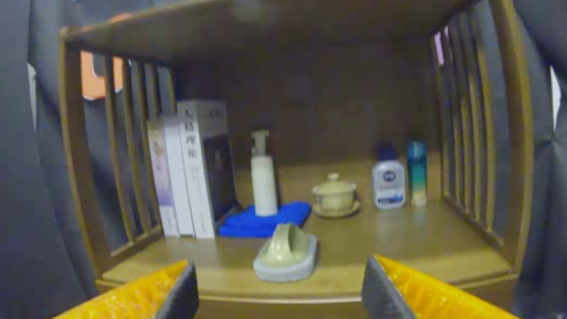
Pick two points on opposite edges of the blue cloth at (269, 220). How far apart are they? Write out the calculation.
True size ≈ 16.1 cm
Edges: (219, 227), (308, 216)
Size in pixels = √((308 - 219)² + (227 - 216)²) = 90 px
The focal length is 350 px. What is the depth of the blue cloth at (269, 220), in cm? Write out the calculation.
Distance = focal length × true size / size in pixels = 350 × 16.1 / 90 = 62.6 cm
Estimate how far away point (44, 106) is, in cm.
109.3
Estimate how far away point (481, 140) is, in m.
0.44
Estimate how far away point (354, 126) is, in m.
0.68
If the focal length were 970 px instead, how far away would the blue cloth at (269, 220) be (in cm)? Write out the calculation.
Distance = focal length × true size / size in pixels = 970 × 16.1 / 90 = 173.5 cm
